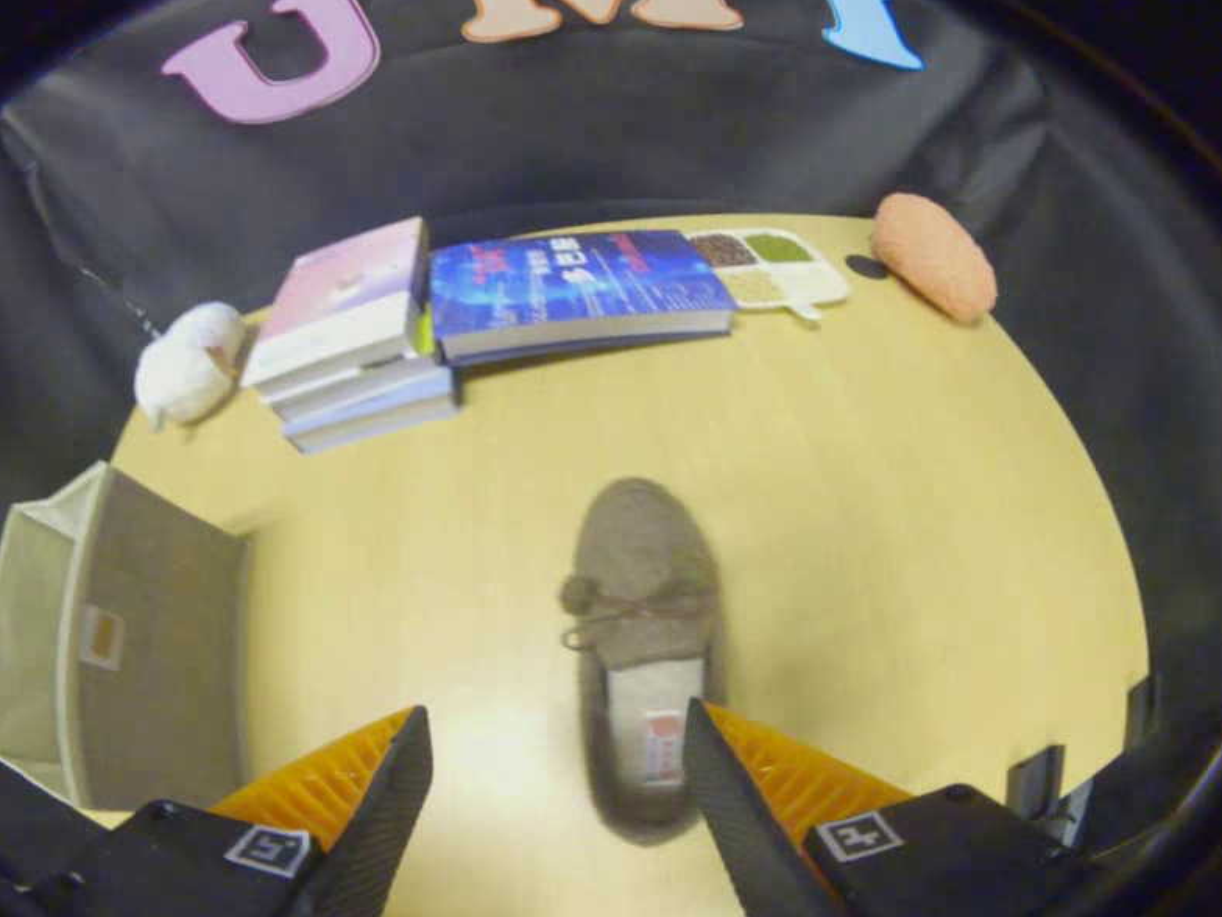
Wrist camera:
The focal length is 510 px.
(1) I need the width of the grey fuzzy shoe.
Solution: about 7.7 cm
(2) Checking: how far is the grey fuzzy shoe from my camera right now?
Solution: about 26.0 cm
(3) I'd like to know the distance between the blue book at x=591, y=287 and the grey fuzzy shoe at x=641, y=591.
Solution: about 32.5 cm
